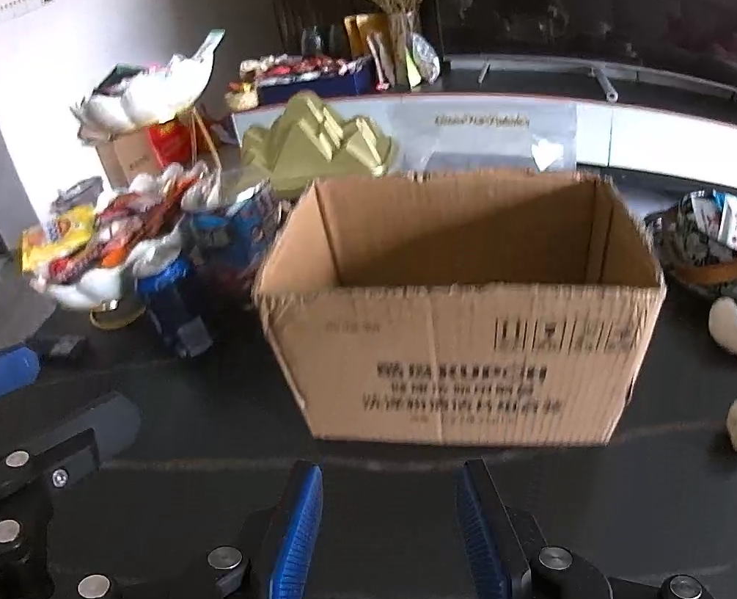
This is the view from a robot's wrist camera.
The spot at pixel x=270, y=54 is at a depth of 332.2 cm.
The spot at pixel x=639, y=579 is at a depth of 20.9 cm.
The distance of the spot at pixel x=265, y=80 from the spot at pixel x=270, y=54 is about 231.7 cm.
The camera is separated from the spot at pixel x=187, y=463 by 34.8 cm.
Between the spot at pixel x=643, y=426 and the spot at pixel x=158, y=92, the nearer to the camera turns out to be the spot at pixel x=643, y=426.
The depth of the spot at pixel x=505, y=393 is 26.9 cm.
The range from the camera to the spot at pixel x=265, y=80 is 144.2 cm.
